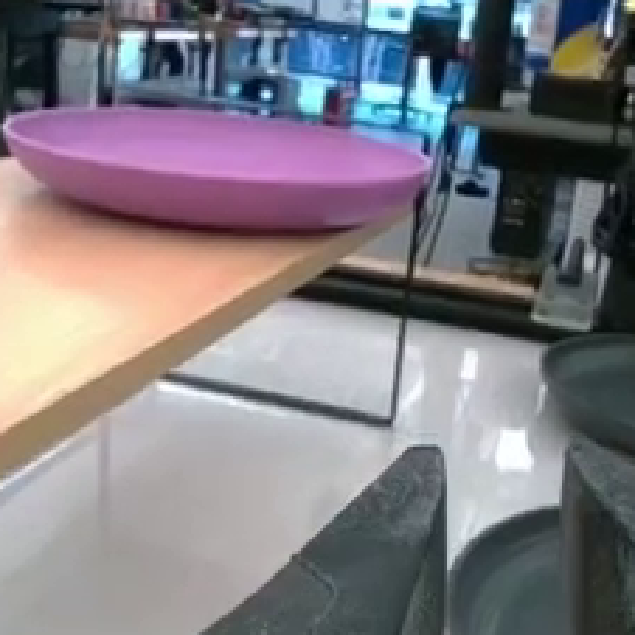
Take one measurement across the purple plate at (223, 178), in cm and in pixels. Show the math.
Actual size ≈ 17.5 cm
Opposite edges: (13, 149), (421, 190)
Apparent size = √((421 - 13)² + (190 - 149)²) = 410 px
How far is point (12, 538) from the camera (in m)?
0.42
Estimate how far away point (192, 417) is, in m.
0.56
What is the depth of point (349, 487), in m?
0.49
